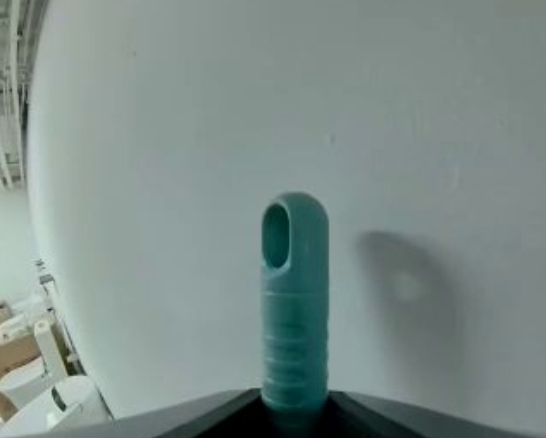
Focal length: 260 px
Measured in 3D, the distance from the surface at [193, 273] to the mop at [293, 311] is 11.0 centimetres.
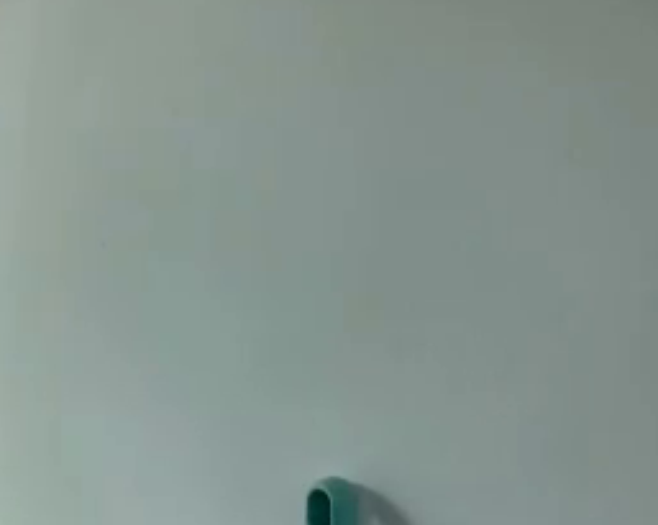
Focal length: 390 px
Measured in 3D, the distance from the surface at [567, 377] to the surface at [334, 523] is 10.0 centimetres.
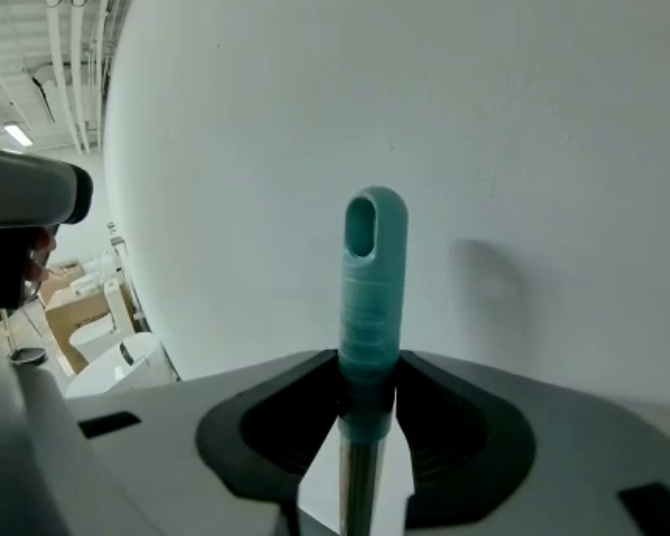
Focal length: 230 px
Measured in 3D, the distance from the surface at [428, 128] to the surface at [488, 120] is 2.4 centimetres.
